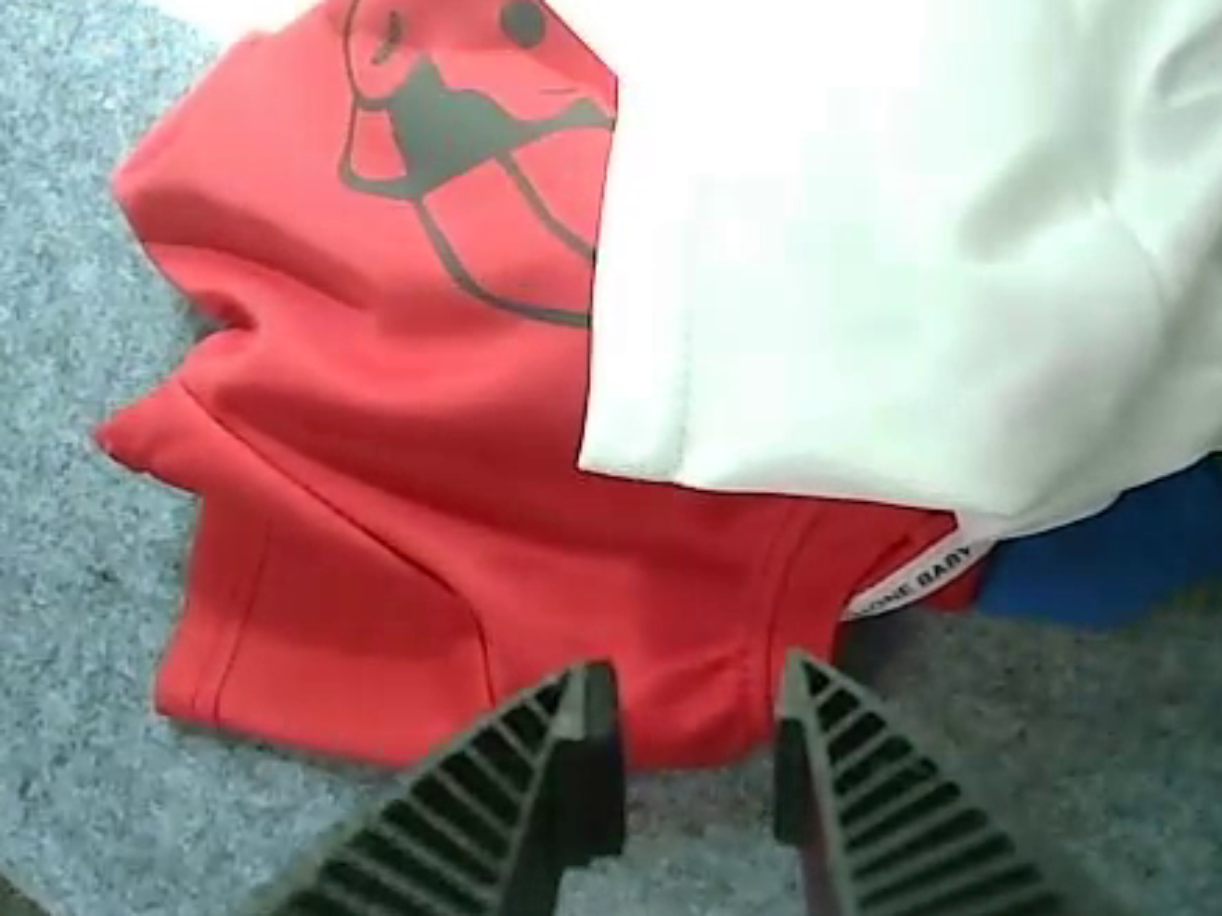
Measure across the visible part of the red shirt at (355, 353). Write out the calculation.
Physical size ≈ 18.2 cm
Opposite edges: (173, 112), (667, 765)
Size in pixels = √((667 - 173)² + (765 - 112)²) = 819 px
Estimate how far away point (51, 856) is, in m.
0.310
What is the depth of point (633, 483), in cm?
23.9
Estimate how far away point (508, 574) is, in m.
0.254
